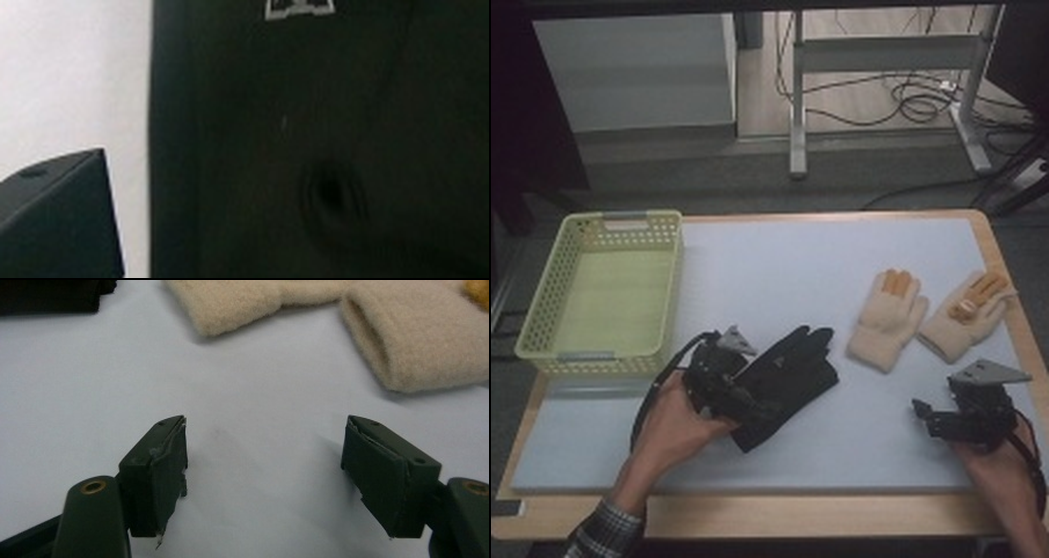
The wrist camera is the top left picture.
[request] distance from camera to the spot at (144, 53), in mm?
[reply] Looks like 160 millimeters.
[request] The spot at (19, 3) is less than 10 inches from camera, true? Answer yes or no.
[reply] yes
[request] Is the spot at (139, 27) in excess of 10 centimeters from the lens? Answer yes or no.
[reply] yes
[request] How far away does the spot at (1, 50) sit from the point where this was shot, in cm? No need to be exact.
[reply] It's about 16 centimeters away.
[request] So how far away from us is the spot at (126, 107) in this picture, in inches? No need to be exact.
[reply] Roughly 6 inches.
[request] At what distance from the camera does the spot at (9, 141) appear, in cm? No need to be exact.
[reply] 15 centimeters, roughly.
